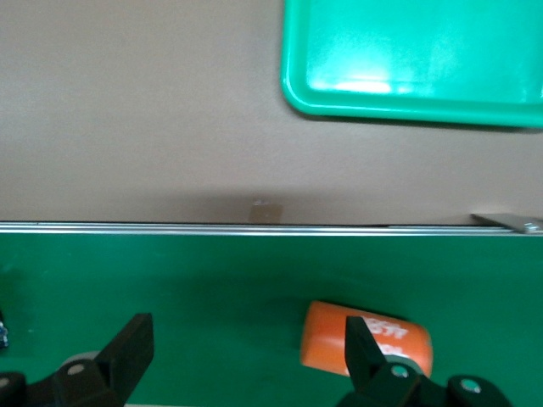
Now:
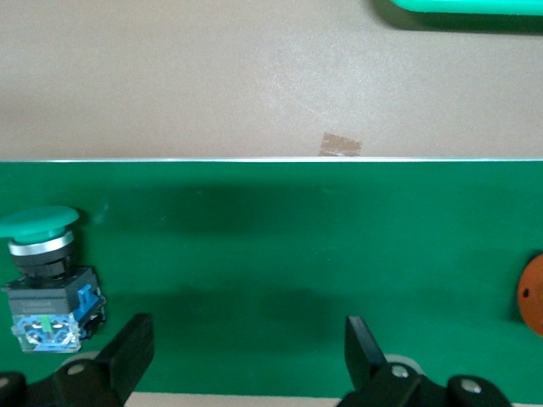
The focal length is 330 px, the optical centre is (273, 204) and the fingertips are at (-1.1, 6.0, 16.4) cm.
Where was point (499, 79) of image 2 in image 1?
[384, 160]
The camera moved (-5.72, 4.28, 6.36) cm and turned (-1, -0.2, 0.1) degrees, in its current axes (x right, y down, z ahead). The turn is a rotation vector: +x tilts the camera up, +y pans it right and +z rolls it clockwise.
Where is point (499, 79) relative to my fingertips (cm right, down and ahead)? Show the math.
In image 1: (384, 160)
Lens distortion: small
Corrected for the turn = (384, 160) rotated by (1, 0.2, -0.1) degrees = (385, 154)
Shift in x = 385 - 499 = -114 px
Pixels from centre = 385 - 273 = 112 px
Depth = (focal length * move right - pixels from centre * move ahead) / shift = (330 * (-5.72) - 112 * 6.36) / (-114) = (-1887.6 - 712.32) / (-114) = -2599.92 / (-114) = 22.8 cm
Right of the camera ~ 15.8 cm
Down from the camera ~ -8.8 cm
Offset = (right, down, depth) - fingertips = (15.8, -8.8, 22.8) - (-1.1, 6.0, 16.4) = (16.9, -14.8, 6.4) cm
Between the fingers? no
